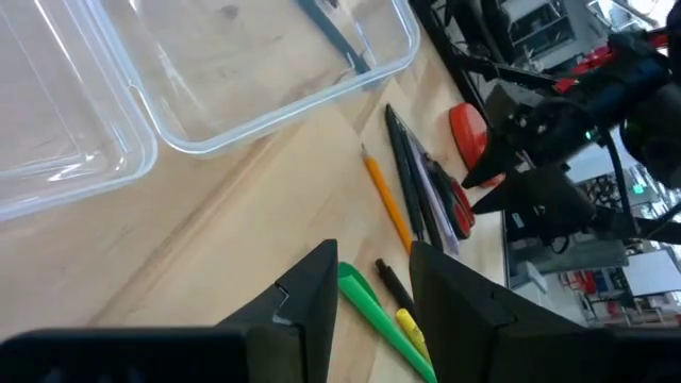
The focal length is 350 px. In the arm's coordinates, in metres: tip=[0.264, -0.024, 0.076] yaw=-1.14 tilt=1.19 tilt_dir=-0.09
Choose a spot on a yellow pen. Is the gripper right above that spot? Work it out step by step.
Yellow pen: pixel (405, 320)
Going straight down, the gripper lands at: (217, 304)
Error right in the image ~ 0.150 m
Error up in the image ~ 0.019 m, ignoring height (the point only appears below the landing spot because of the viewpoint)
Image right, in the arm's axes = (cos(yaw), sin(yaw)) = (cos(-1.14), sin(-1.14)) = (0.418, -0.909)
Image up, in the arm's axes = (-sin(yaw), cos(yaw)) = (0.909, 0.418)
Move = error right * image right + error up * image up = 0.150 * (0.418, -0.909) + 0.019 * (0.909, 0.418) = (0.080, -0.128) m
Target = tip + move = (0.264, -0.024) + (0.080, -0.128) = (0.344, -0.152) m
Length of the move = sqrt(0.080**2 + (-0.128)**2) = 0.151 m
Lined up (within 0.02 m)? 0.151 >= 0.02, so no
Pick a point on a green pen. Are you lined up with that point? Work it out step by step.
Green pen: pixel (355, 288)
Going straight down, the gripper lands at: (217, 304)
Error right in the image ~ 0.085 m
Error up in the image ~ 0.027 m
Image right, in the arm's axes = (cos(yaw), sin(yaw)) = (cos(-1.14), sin(-1.14)) = (0.418, -0.909)
Image up, in the arm's axes = (-sin(yaw), cos(yaw)) = (0.909, 0.418)
Move = error right * image right + error up * image up = 0.085 * (0.418, -0.909) + 0.027 * (0.909, 0.418) = (0.060, -0.066) m
Target = tip + move = (0.264, -0.024) + (0.060, -0.066) = (0.324, -0.090) m
Length of the move = sqrt(0.060**2 + (-0.066)**2) = 0.089 m
Lined up (within 0.02 m)? 0.089 >= 0.02, so no
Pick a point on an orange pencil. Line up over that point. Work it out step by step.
Orange pencil: pixel (372, 165)
Going straight down, the gripper lands at: (217, 304)
Error right in the image ~ 0.112 m
Error up in the image ~ 0.143 m
Image right, in the arm's axes = (cos(yaw), sin(yaw)) = (cos(-1.14), sin(-1.14)) = (0.418, -0.909)
Image up, in the arm's axes = (-sin(yaw), cos(yaw)) = (0.909, 0.418)
Move = error right * image right + error up * image up = 0.112 * (0.418, -0.909) + 0.143 * (0.909, 0.418) = (0.177, -0.042) m
Target = tip + move = (0.264, -0.024) + (0.177, -0.042) = (0.441, -0.066) m
Length of the move = sqrt(0.177**2 + (-0.042)**2) = 0.182 m
Lined up before the move (within 0.02 m)? 0.182 >= 0.02, so no
